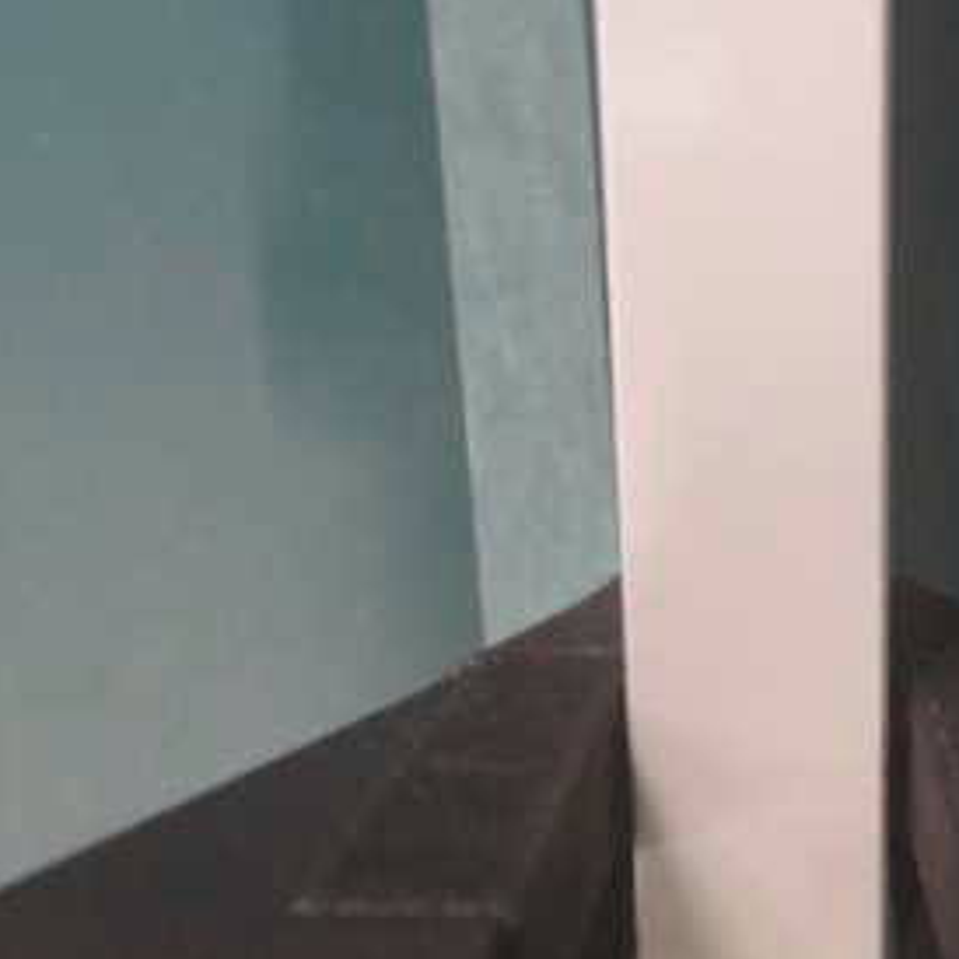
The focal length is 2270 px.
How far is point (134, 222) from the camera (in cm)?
16.9
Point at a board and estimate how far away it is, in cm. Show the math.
Location: (733, 180)
Endpoints: (617, 476), (887, 476)
Size in pixels = 887 − 617 = 270 px
True size ≈ 1.4 cm
Depth = focal length × true size / size in pixels = 2270 × 1.4 / 270 = 11.8 cm
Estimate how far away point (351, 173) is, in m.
0.167
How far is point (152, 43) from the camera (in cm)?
16.4
